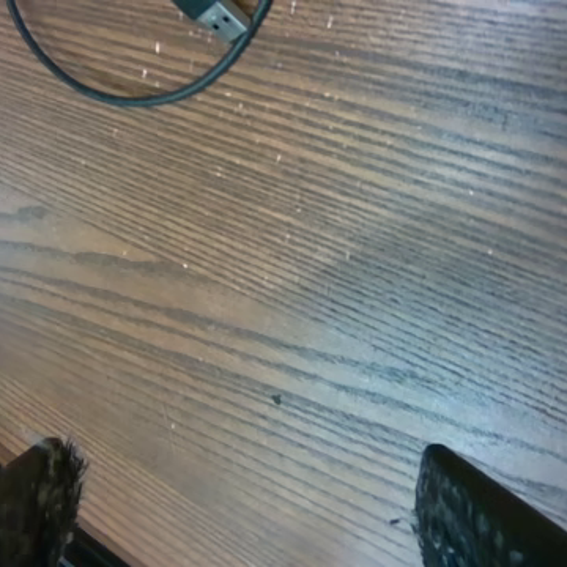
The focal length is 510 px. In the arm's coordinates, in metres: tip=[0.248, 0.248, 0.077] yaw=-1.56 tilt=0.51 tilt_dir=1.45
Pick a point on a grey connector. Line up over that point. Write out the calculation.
Grey connector: at (224, 25)
Going straight down, the gripper lands at: (386, 305)
Gap right in the image ≈ -0.060 m
Gap up in the image ≈ 0.085 m
Image right, in the arm's axes = (cos(yaw), sin(yaw)) = (cos(-1.56), sin(-1.56)) = (0.011, -1.000)
Image up, in the arm's axes = (-sin(yaw), cos(yaw)) = (1.000, 0.011)
Move = gap right × image right + gap up × image up = -0.060 × (0.011, -1.000) + 0.085 × (1.000, 0.011) = (0.084, 0.061) m
New position = tip + move = (0.248, 0.248) + (0.084, 0.061) = (0.332, 0.309) m
Length of the move = √(0.084² + 0.061²) = 0.104 m
Lined up before moving (within 0.02 m)? 0.104 ≥ 0.02, so no
